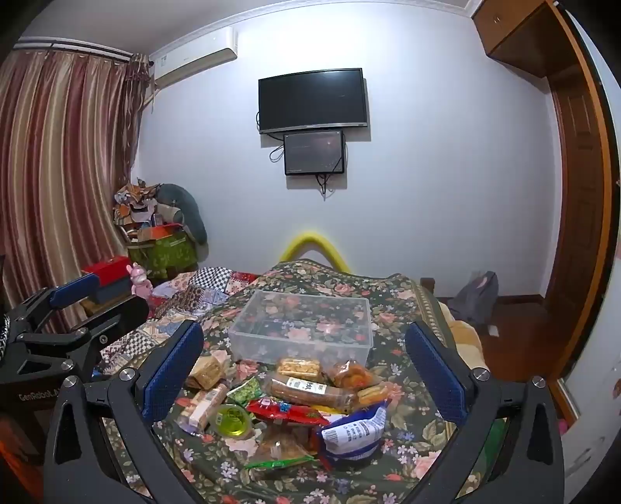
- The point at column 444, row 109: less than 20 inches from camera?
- nope
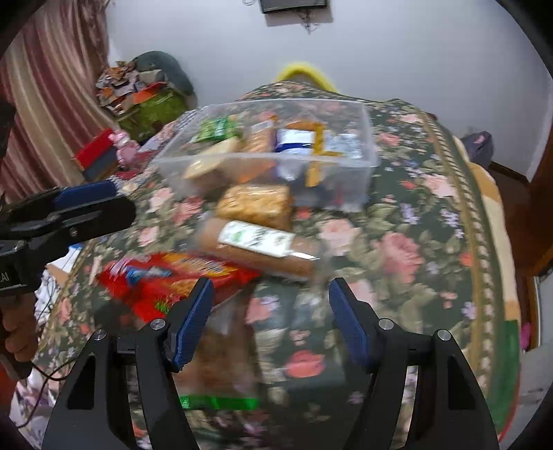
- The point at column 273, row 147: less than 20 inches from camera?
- yep
